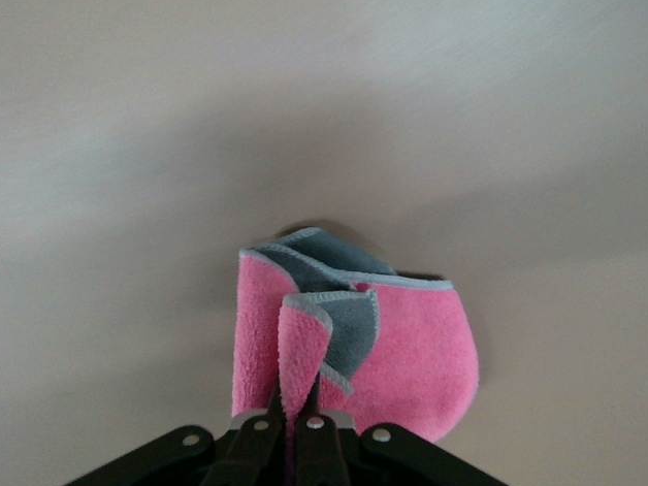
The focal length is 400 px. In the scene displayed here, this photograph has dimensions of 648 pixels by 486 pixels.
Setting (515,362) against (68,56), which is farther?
(515,362)

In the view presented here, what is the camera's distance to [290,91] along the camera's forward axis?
0.21m

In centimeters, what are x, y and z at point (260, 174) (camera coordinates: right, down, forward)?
(-3.5, -3.8, 22.3)

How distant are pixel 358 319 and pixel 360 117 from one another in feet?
0.35

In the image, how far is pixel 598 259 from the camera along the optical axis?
22.5 cm

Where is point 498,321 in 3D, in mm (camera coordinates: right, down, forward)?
(107, 48, 244)

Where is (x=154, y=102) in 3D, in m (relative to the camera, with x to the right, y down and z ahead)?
(-0.091, -0.075, 0.214)

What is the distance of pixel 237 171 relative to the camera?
224 mm

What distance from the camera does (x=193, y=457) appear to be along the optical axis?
103mm

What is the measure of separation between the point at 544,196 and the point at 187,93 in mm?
199

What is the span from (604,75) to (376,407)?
0.684ft

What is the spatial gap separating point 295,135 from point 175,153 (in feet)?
0.22

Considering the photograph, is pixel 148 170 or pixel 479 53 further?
pixel 148 170

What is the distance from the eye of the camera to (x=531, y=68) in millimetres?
194

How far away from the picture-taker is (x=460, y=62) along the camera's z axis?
195 millimetres

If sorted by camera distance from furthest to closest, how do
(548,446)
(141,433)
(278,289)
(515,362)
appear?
(141,433)
(548,446)
(515,362)
(278,289)

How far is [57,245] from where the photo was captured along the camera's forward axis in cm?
24.9

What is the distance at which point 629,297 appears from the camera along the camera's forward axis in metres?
0.23

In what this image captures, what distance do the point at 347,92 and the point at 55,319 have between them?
0.24 meters

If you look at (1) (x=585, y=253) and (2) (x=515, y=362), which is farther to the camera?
(2) (x=515, y=362)

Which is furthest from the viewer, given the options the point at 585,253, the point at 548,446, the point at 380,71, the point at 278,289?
the point at 548,446

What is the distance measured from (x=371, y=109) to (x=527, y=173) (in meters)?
0.09

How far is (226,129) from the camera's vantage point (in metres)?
0.22
